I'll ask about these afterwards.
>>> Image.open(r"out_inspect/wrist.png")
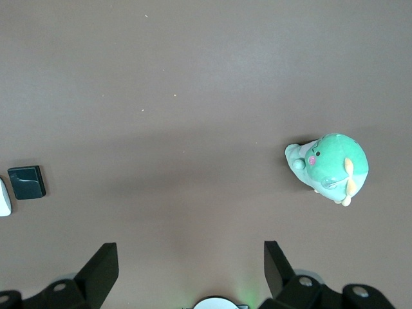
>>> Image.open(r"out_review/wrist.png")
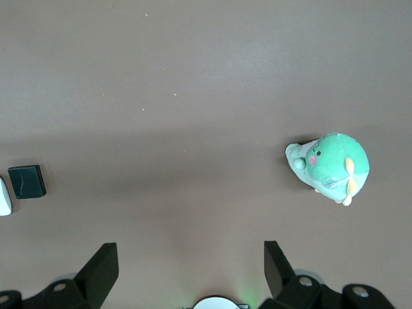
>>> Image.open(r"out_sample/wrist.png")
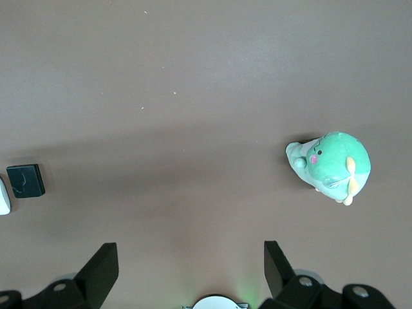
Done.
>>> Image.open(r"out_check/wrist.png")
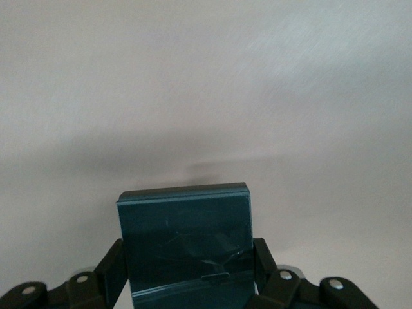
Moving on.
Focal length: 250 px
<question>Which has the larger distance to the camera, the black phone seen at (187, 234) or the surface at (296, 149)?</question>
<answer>surface at (296, 149)</answer>
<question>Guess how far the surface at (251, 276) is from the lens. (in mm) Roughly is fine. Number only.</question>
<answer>140</answer>
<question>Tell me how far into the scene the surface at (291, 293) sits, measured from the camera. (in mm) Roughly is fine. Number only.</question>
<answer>96</answer>
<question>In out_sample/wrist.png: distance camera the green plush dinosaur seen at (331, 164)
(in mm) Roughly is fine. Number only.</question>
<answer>418</answer>
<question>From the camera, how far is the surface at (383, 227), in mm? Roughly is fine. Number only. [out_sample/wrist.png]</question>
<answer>626</answer>
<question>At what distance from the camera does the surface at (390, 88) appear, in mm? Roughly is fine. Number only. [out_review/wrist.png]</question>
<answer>544</answer>
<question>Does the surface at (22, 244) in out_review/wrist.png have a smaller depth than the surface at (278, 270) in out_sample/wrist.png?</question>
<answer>No.</answer>
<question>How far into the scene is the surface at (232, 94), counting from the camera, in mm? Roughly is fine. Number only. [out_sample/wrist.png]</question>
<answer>558</answer>
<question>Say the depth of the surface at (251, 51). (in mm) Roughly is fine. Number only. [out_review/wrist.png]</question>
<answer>537</answer>
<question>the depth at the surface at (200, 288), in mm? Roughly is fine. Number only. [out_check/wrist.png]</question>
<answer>142</answer>
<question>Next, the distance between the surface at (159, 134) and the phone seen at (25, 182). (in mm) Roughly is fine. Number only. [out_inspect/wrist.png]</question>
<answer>362</answer>
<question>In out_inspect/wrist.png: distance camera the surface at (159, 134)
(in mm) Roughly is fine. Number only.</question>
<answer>593</answer>
